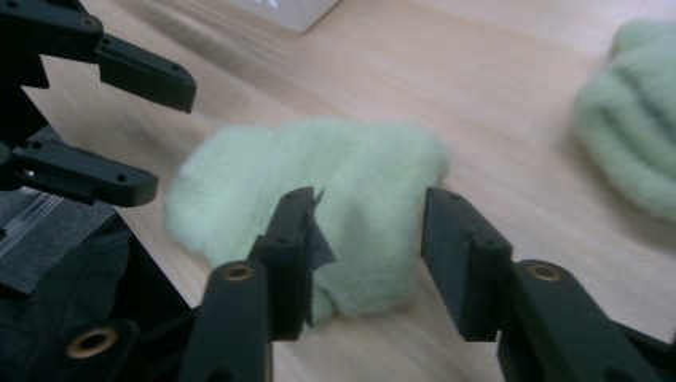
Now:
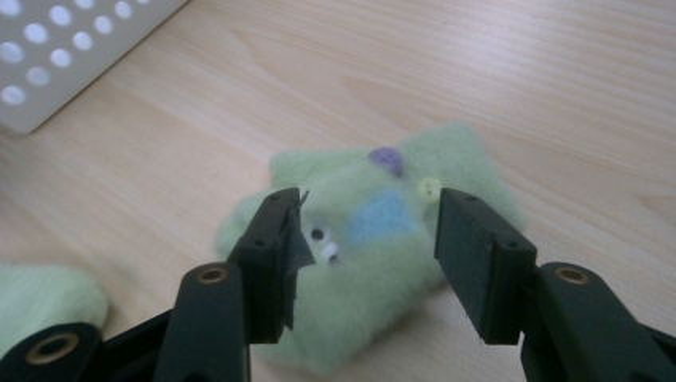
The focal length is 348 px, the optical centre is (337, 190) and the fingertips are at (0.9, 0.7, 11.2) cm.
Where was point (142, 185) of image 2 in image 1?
[433, 72]
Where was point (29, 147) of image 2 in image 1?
[303, 45]
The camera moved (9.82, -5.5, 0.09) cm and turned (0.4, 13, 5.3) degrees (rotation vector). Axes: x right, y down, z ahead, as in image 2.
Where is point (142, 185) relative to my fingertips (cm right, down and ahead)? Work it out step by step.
Match in image 1: (433, 72)
Lens distortion: small
Without the rotation = (433, 72) rotated by (-0.4, -13, -5.3) degrees = (341, 74)
Parallax in x = 341 − 142 = 199 px
Pixels from centre = 341 − 337 = 4 px
Depth = (focal length × move right − pixels from centre × move ahead) / parallax = (348 × 9.82 − 4 × 0.09) / 199 = (3417.36 − 0.36) / 199 = 3417 / 199 = 17.2 cm
Right of the camera = (x − centre x) × depth / focal length = (142 − 337) × 17.2 / 348 = -9.6 cm
Down from the camera = (y − centre y) × depth / focal length = (185 − 190) × 17.2 / 348 = -0.2 cm
From the fingertips = (right, down, depth) − fingertips = (-9.6, -0.2, 17.2) − (0.9, 0.7, 11.2) = (-10.5, -0.9, 6.0) cm
If I closed now, would that point be between the fingertips? no
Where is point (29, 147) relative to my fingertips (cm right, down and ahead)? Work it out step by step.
Match in image 1: (303, 45)
Lens distortion: small
Without the rotation = (303, 45) rotated by (-0.4, -13, -5.3) degrees = (206, 48)
Parallax in x = 206 − 29 = 177 px
Pixels from centre = 206 − 337 = -131 px
Depth = (focal length × move right − pixels from centre × move ahead) / parallax = (348 × 9.82 − (-131) × 0.09) / 177 = (3417.36 − (-11.79)) / 177 = 3429.15 / 177 = 19.4 cm
Right of the camera ≈ -17.4 cm
Down from the camera ≈ -2.5 cm
From the fingertips = (right, down, depth) − fingertips = (-17.4, -2.5, 19.4) − (0.9, 0.7, 11.2) = (-18.3, -3.2, 8.2) cm
If I closed now, would that point be between the fingertips? no
